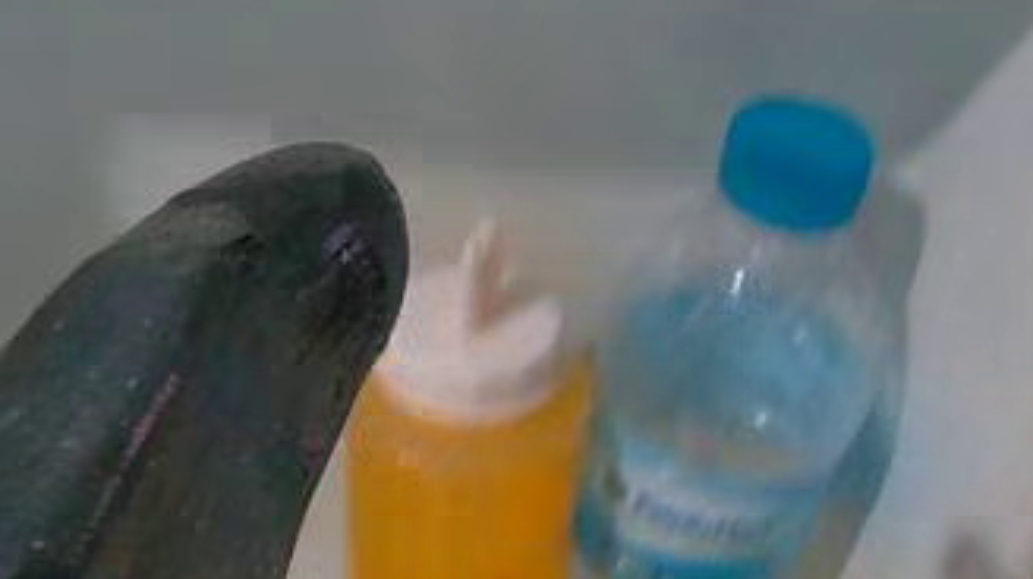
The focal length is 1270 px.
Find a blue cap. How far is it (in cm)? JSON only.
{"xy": [795, 165], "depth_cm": 21.5}
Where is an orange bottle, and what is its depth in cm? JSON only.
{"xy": [473, 407], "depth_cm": 23.9}
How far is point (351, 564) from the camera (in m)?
0.264
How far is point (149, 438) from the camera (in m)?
0.062
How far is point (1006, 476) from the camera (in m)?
0.237
